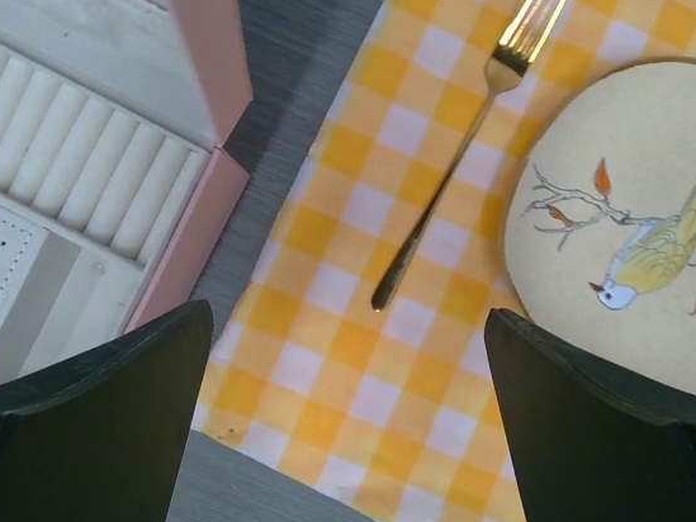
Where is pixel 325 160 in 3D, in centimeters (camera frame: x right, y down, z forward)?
(-1.4, -6.0, 29.6)

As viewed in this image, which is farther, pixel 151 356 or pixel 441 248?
pixel 441 248

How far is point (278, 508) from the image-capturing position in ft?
0.99

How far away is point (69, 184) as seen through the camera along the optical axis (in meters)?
0.23

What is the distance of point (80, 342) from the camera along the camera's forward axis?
241 millimetres

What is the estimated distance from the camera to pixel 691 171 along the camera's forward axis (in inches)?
11.65

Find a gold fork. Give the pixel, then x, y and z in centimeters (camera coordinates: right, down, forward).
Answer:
(469,138), at (7.4, -7.4, 29.9)

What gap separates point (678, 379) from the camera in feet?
0.95

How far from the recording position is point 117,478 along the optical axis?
3.72 inches

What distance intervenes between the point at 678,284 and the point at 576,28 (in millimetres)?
169

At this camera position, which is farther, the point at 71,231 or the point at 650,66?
the point at 650,66

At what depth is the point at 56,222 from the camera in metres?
0.23

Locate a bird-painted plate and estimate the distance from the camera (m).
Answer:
(657, 223), 0.295 m

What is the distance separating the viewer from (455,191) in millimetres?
300

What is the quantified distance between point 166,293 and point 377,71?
176mm

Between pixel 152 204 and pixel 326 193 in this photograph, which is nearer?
pixel 152 204

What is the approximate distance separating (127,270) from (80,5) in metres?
0.11

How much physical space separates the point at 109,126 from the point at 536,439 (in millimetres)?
223

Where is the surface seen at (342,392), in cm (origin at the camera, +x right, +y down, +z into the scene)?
(-0.3, 7.9, 29.8)
